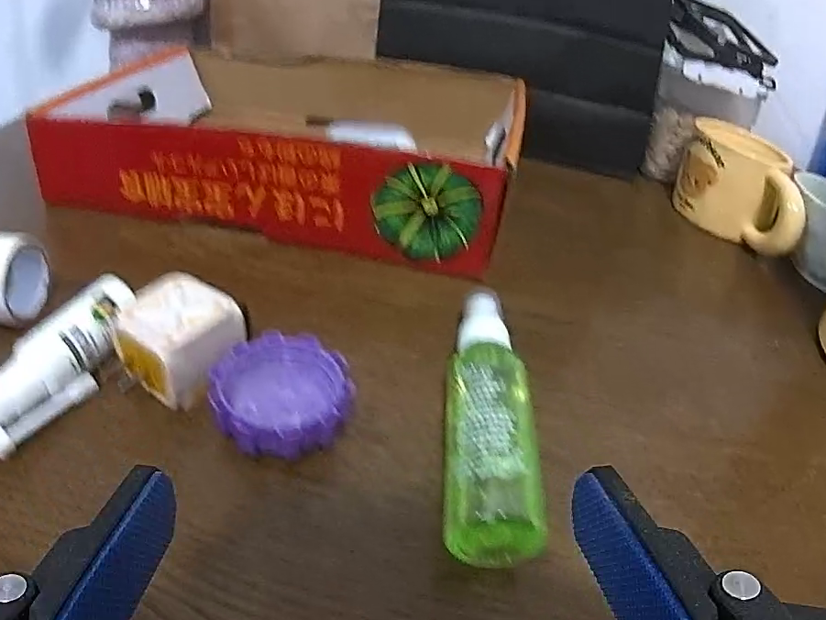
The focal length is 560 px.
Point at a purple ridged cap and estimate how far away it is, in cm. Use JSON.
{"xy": [279, 393], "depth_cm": 20.5}
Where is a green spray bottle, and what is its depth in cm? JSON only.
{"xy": [492, 467], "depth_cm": 16.8}
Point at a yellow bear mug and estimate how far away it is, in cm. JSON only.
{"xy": [737, 189], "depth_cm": 36.4}
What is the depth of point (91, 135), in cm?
31.3
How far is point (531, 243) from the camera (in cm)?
34.9
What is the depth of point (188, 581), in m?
0.158
